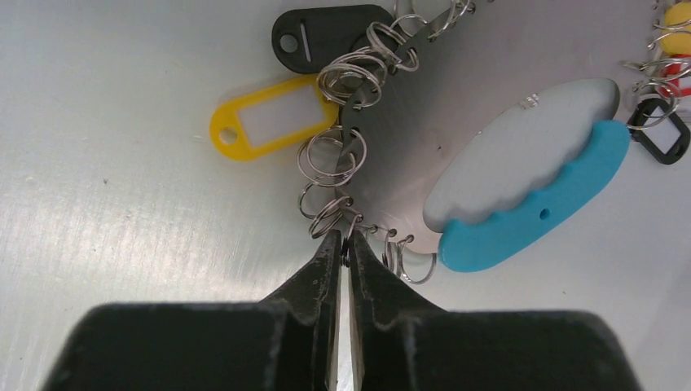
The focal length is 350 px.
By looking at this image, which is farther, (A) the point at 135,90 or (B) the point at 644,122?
(B) the point at 644,122

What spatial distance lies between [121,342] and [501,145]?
16.3cm

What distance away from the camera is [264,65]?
0.125 m

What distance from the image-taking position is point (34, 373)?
0.437ft

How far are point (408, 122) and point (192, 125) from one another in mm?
81

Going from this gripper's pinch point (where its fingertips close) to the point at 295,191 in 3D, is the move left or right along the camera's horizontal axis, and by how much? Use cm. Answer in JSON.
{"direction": "left", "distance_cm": 1.9}

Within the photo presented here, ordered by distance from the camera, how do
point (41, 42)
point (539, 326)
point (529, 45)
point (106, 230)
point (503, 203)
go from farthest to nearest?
1. point (503, 203)
2. point (529, 45)
3. point (106, 230)
4. point (41, 42)
5. point (539, 326)

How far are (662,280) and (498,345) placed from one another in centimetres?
27.6

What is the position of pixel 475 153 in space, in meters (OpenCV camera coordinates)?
(0.058, -0.019, 0.159)

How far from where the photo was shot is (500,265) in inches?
7.22

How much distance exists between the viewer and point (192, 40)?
0.117m

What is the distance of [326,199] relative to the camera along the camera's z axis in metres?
0.145

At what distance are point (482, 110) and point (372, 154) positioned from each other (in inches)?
2.09

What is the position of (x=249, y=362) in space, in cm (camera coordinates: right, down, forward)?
(-0.9, 1.5, 3.0)

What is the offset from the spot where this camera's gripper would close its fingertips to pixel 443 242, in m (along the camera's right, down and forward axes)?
(0.047, 0.005, 0.016)

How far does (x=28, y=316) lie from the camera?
0.127m

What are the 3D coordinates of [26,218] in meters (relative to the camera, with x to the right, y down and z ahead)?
(-0.110, 0.008, 0.118)

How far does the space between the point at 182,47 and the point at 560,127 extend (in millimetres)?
167

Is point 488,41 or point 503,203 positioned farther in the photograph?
point 503,203

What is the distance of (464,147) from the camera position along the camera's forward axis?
15.5 cm

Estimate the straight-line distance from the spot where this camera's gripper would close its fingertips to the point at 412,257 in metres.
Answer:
0.039

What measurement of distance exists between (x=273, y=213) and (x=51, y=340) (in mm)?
95

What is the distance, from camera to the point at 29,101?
10.9 centimetres

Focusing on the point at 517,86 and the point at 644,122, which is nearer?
the point at 517,86

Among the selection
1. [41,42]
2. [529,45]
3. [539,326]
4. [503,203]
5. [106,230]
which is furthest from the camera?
[503,203]

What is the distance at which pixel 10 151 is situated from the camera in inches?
4.39

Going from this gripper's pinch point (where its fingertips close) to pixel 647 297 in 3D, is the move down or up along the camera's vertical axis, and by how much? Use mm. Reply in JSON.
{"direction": "down", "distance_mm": 50}
